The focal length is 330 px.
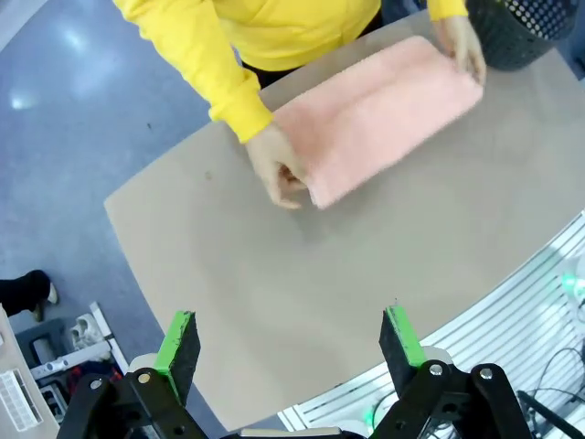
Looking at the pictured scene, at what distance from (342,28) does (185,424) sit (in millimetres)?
715

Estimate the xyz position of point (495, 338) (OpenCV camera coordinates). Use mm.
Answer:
(520, 291, 703)

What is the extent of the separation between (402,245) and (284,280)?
23.7cm

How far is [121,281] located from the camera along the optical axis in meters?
1.616

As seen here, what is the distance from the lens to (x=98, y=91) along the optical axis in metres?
1.715

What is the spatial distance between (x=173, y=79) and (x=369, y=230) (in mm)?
1545

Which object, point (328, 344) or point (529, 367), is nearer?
point (328, 344)

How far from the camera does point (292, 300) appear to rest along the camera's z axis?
2.073 feet

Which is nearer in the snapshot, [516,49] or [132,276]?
[516,49]

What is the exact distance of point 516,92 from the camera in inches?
23.58

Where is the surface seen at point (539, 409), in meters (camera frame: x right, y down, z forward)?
(0.601, 0.447, 0.550)

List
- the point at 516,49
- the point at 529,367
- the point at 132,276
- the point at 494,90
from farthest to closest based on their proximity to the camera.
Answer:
the point at 132,276 > the point at 529,367 > the point at 494,90 > the point at 516,49

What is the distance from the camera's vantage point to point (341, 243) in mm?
628

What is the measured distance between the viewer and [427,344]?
0.721 metres

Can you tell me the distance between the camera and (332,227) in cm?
63.2

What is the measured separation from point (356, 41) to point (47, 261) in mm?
2082

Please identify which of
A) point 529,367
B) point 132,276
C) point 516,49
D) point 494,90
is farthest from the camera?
point 132,276

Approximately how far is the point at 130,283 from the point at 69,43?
184.5cm

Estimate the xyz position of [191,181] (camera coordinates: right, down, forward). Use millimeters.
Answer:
(-212, -91, 672)

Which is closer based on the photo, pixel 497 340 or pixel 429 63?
pixel 429 63

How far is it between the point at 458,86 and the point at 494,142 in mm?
156

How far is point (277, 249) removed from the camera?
642 millimetres

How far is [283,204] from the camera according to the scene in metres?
0.540
